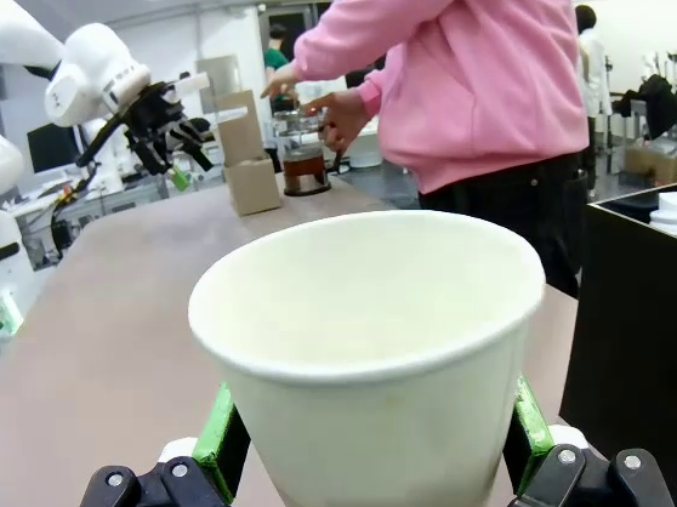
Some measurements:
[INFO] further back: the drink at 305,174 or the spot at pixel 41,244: the spot at pixel 41,244
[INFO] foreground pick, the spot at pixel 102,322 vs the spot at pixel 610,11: the spot at pixel 102,322
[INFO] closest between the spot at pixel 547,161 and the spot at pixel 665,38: the spot at pixel 547,161
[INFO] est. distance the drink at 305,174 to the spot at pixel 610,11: 726 cm
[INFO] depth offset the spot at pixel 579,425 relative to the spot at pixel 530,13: -29 cm
